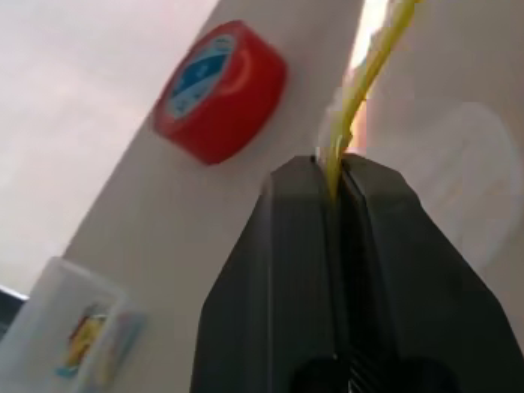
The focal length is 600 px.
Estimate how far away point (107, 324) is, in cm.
39.3
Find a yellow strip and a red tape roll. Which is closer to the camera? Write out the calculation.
Yellow strip: at (328, 156), depth ≈ 9.3 cm
Red tape roll: at (218, 99), depth ≈ 43.6 cm
Depths: 9.3 < 43.6
Closer to the camera: yellow strip
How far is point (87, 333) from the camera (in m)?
0.44
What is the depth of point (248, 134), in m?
0.45
